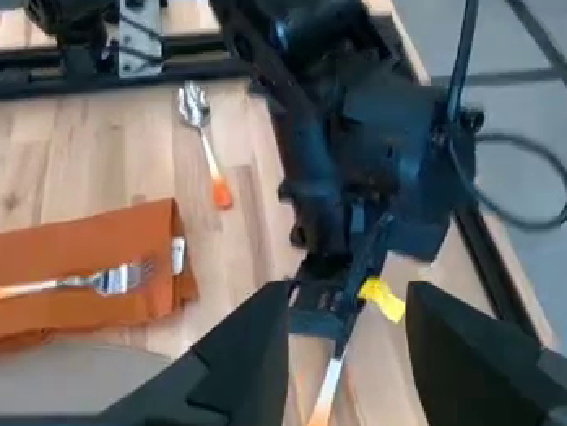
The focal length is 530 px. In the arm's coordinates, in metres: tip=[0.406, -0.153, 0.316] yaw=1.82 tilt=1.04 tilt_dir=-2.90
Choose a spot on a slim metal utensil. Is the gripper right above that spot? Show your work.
Slim metal utensil: pixel (122, 278)
Going straight down, the gripper lands: below the image
Error right in the image ≈ -0.159 m
Error up in the image ≈ 0.192 m
Image right, in the arm's axes = (cos(yaw), sin(yaw)) = (cos(1.82), sin(1.82)) = (-0.247, 0.969)
Image up, in the arm's axes = (-sin(yaw), cos(yaw)) = (-0.969, -0.247)
Move = error right · image right + error up · image up = -0.159 · (-0.247, 0.969) + 0.192 · (-0.969, -0.247) = (-0.147, -0.201) m
Target = tip + move = (0.406, -0.153) + (-0.147, -0.201) = (0.259, -0.354) m
Length of the move = √((-0.147)² + (-0.201)²) = 0.249 m
Lined up (within 0.02 m)? 0.249 ≥ 0.02, so no
